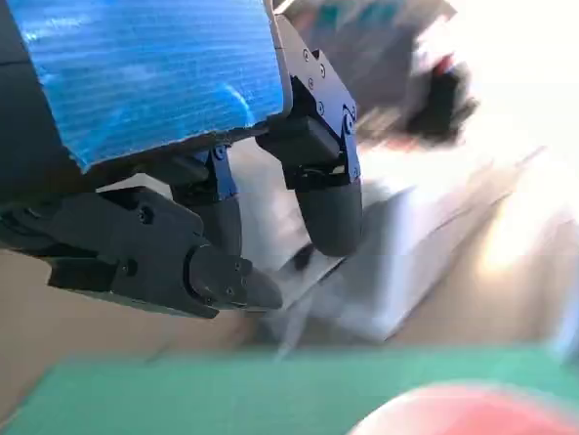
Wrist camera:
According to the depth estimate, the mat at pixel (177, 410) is 36 cm from the camera.
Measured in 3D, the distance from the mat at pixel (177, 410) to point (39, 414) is 12 cm.
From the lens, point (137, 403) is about 37 cm away.
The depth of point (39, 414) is 35 cm.
